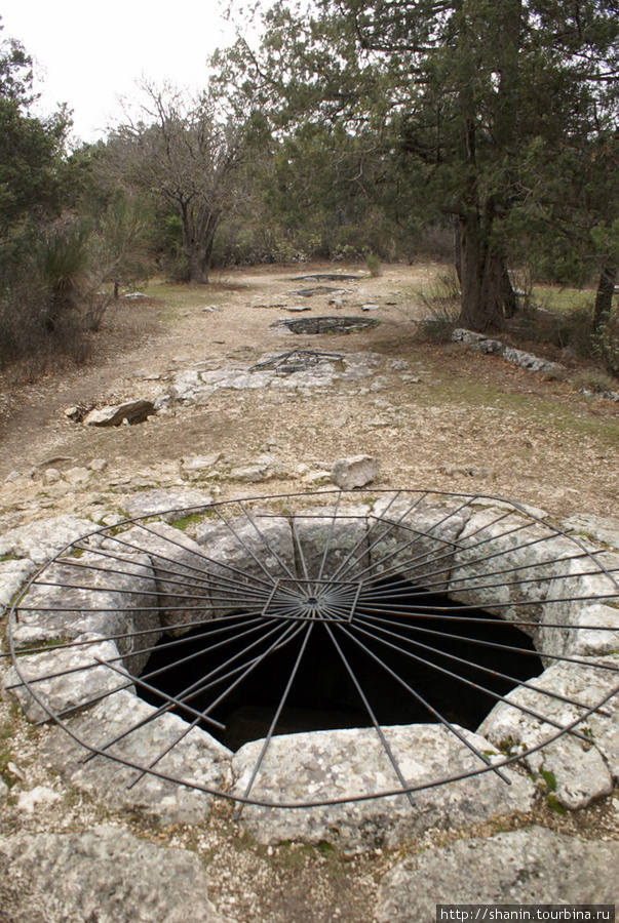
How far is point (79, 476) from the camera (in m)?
4.17
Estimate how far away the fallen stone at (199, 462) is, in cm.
438.3
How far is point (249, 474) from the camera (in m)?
4.02
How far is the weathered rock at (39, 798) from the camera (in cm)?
159.3
